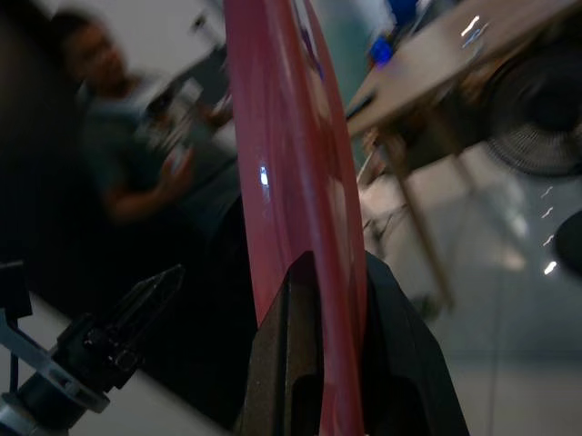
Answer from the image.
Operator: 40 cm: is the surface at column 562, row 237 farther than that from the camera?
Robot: Yes.
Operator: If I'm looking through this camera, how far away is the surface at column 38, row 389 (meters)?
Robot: Approximately 0.292 m.
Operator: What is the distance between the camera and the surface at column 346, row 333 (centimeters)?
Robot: Approximately 6.5 cm.
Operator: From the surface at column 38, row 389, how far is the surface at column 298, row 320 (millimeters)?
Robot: Approximately 320 mm.
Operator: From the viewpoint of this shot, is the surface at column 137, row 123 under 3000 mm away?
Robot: Yes.
